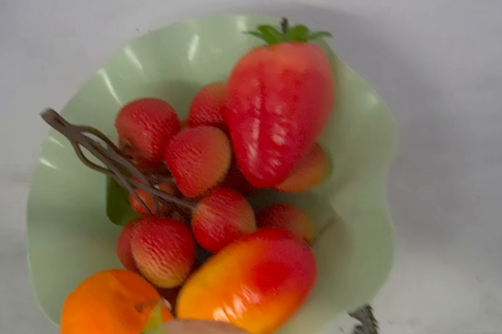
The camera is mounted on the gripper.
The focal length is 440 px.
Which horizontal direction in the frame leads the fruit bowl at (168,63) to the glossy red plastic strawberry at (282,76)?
right
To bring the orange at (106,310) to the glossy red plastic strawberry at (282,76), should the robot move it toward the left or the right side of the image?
right
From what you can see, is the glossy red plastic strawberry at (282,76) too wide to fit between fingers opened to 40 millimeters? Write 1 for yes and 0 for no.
1
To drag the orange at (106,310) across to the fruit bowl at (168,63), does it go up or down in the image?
up
